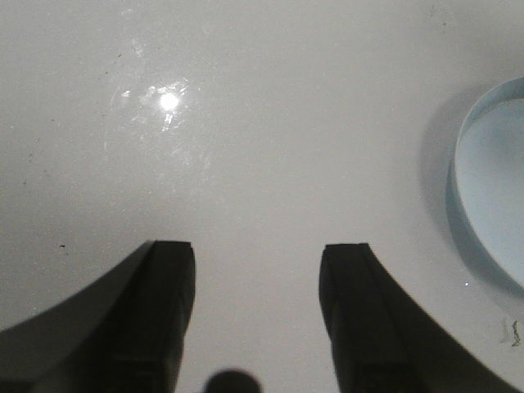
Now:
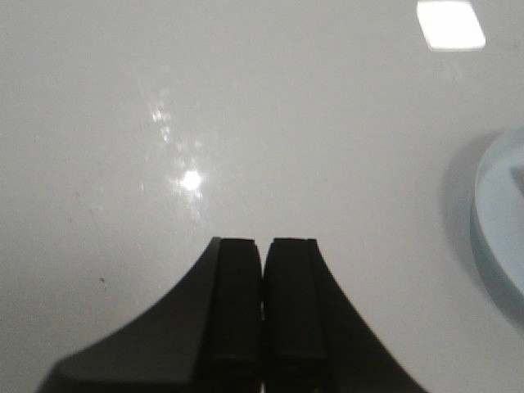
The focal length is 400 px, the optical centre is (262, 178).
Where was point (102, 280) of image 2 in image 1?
[62, 246]
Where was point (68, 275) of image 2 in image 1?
[26, 241]
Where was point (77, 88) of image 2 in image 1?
[22, 26]
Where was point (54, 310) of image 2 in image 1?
[14, 278]
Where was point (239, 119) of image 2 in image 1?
[208, 66]
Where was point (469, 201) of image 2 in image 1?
[448, 158]
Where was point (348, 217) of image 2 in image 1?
[322, 177]
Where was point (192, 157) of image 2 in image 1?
[156, 110]
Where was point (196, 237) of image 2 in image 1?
[161, 200]
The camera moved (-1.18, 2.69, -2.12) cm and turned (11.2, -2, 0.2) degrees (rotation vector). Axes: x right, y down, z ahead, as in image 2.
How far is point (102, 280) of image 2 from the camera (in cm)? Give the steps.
Match in image 1: (62, 246)
Lens distortion: small
Without the rotation = (62, 246) rotated by (-11.2, 2, -0.2) degrees = (69, 329)
Disparity in y = 329 - 280 = 49 px
Pixels from centre = 329 - 178 = 151 px
Depth = (focal length * move down - pixels from centre * move ahead) / disparity = (400 * 2.69 - 151 * (-2.12)) / 49 = (1076 - (-320.12)) / 49 = 1396.12 / 49 = 28.5 cm
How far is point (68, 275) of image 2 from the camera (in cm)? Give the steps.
Match in image 1: (26, 241)
Lens distortion: small
Without the rotation = (26, 241) rotated by (-11.2, 2, -0.2) degrees = (33, 323)
Disparity in y = 323 - 275 = 48 px
Pixels from centre = 323 - 178 = 145 px
Depth = (focal length * move down - pixels from centre * move ahead) / disparity = (400 * 2.69 - 145 * (-2.12)) / 48 = (1076 - (-307.4)) / 48 = 1383.4 / 48 = 28.8 cm
